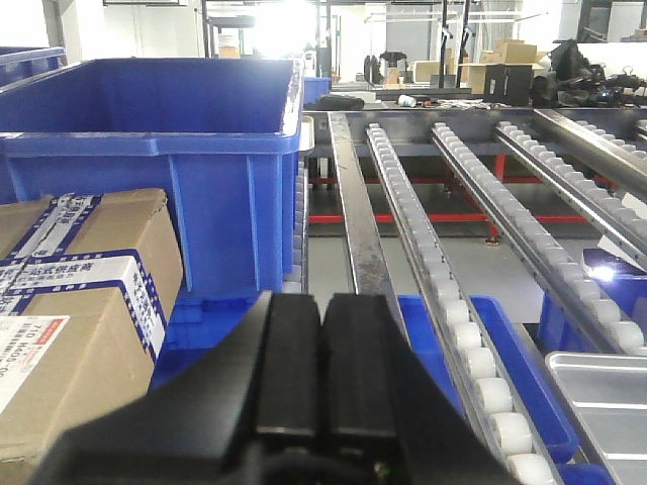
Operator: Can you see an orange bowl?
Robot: nope
Operator: Tell me if the deep blue bin at [153, 152] is nearer to the camera than 89 cm.
Robot: yep
Operator: Depth to the point at [107, 273], please.
Robot: 33.1 cm or so.
